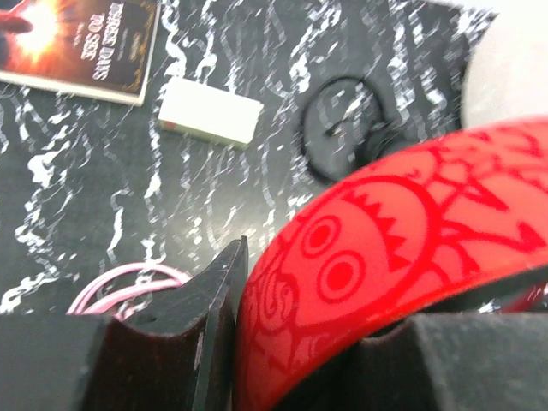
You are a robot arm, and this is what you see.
point (288, 193) depth (from camera) ... 0.49 m.
the book at (57, 43) depth value ... 0.44 m.
depth reading for the small white box at (210, 111) ... 0.45 m.
z offset point (202, 117) from point (349, 205) ... 0.37 m.
point (253, 62) camera range ... 0.51 m.
depth reading for the small black headset at (372, 145) ... 0.48 m.
more distant: point (226, 222) or point (351, 83) ... Point (351, 83).
estimated depth of point (186, 118) ... 0.44 m.
